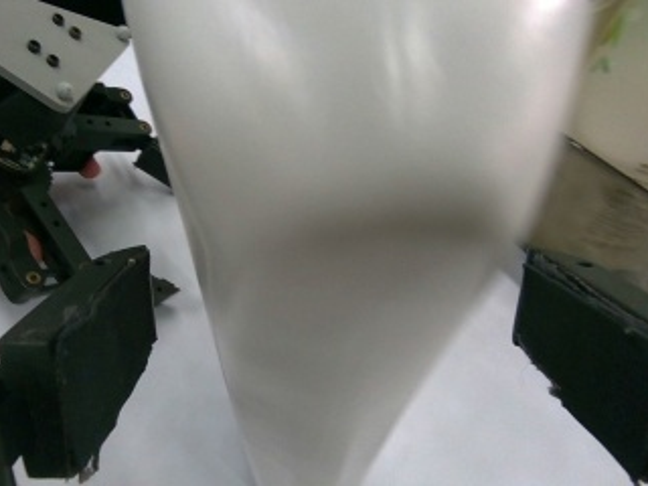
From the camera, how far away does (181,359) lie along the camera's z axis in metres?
0.22

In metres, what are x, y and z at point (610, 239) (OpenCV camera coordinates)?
(0.133, -0.001, 0.213)

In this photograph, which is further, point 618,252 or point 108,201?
point 108,201

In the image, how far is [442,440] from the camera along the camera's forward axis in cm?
20.0

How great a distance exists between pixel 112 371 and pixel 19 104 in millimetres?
149

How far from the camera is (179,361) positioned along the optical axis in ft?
0.70

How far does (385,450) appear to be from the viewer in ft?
0.64

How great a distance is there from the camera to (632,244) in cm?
20.5

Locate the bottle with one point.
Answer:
[343, 233]

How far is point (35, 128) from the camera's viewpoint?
7.05 inches

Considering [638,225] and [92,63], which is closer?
[92,63]

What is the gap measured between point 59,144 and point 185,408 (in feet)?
0.46

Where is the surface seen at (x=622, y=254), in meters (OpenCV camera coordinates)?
(0.137, 0.005, 0.211)

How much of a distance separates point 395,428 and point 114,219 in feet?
0.66

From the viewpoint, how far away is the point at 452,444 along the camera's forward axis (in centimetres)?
19.9

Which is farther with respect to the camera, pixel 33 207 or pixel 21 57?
pixel 33 207

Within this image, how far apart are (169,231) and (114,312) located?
0.650ft

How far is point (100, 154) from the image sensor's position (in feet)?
0.99
